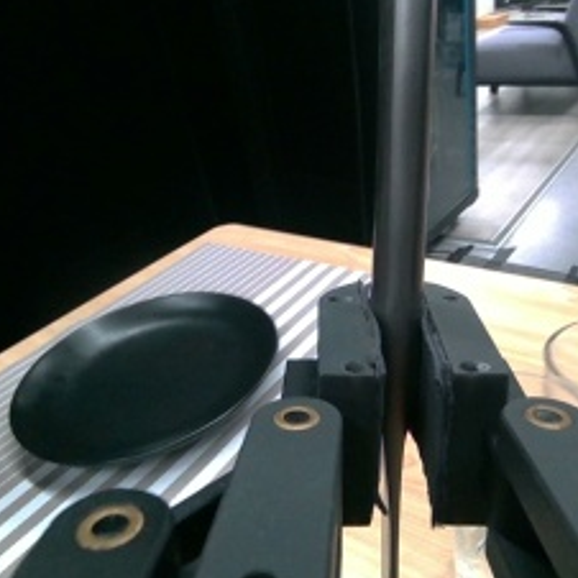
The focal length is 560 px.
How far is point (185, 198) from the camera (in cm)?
150.1
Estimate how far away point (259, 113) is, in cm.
155.2
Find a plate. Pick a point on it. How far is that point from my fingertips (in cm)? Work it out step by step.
Where the fingertips would meet: pixel (387, 328), depth ≈ 11.2 cm
Plate: pixel (144, 379), depth ≈ 45.8 cm
Ahead = object depth - fingertip depth = 45.8 - 11.2 = 34.6 cm
Right of the fingertips ≈ -17.3 cm
Down from the fingertips ≈ 6.2 cm
Total distance = √(ahead² + right² + down²) = √(34.6² + (-17.3)² + 6.2²) = 39.2 cm
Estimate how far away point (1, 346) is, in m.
1.147
